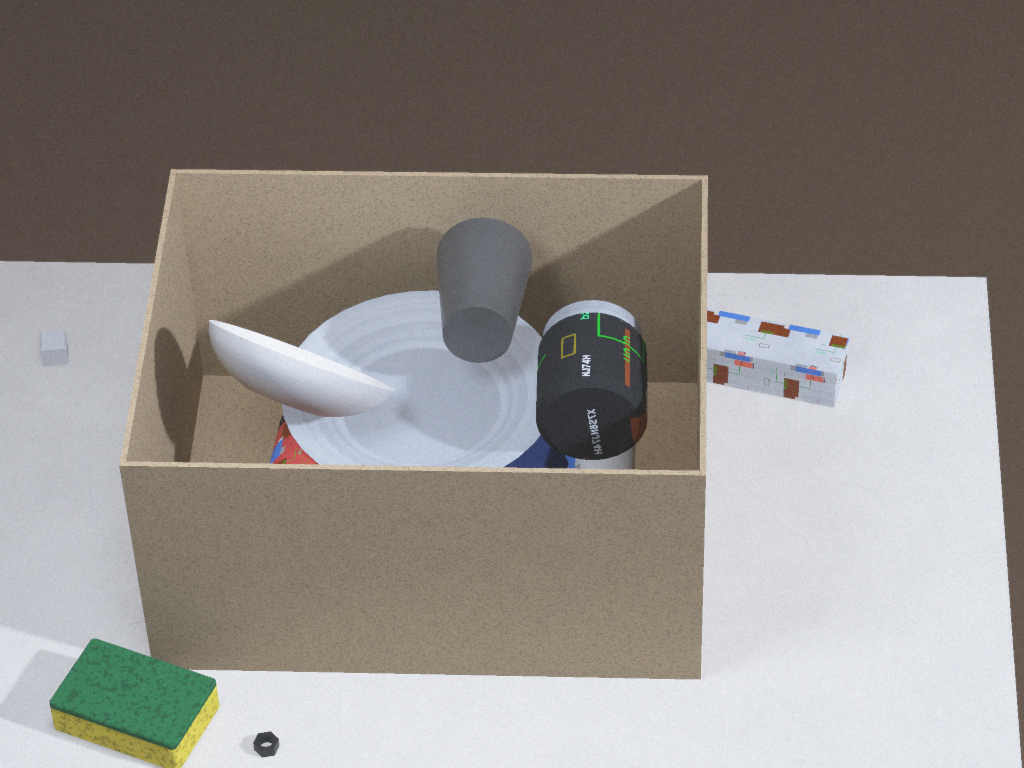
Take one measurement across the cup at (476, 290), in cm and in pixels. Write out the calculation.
True span ≈ 6.2 cm
Edge pixels: (439, 290), (524, 290)
Apparent span = 524 - 439 = 85 px
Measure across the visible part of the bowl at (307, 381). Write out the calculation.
True span ≈ 12.3 cm
Edge pixels: (212, 346), (375, 407)
Apparent span = √((375 - 212)² + (407 - 346)²) = 174 px
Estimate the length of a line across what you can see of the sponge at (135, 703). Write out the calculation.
True span ≈ 10.8 cm
Edge pixels: (64, 679), (205, 728)
Apparent span = √((205 - 64)² + (728 - 679)²) = 149 px
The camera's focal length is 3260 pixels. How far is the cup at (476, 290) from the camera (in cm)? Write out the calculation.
Depth = focal length · true span / apparent span = 3260 · 6.2 / 85 = 237.8 cm
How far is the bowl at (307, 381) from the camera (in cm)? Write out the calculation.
Depth = focal length · true span / apparent span = 3260 · 12.3 / 174 = 230.4 cm
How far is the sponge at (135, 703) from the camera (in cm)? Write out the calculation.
Depth = focal length · true span / apparent span = 3260 · 10.8 / 149 = 236.3 cm
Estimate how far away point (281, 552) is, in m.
2.285
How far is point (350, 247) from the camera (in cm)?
247.9
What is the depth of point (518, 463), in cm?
239.4
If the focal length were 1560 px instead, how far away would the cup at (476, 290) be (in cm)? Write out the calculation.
Depth = focal length · true span / apparent span = 1560 · 6.2 / 85 = 113.8 cm
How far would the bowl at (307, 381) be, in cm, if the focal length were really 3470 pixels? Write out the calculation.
Depth = focal length · true span / apparent span = 3470 · 12.3 / 174 = 245.3 cm
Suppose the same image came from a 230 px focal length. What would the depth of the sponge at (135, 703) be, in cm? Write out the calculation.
Depth = focal length · true span / apparent span = 230 · 10.8 / 149 = 16.7 cm
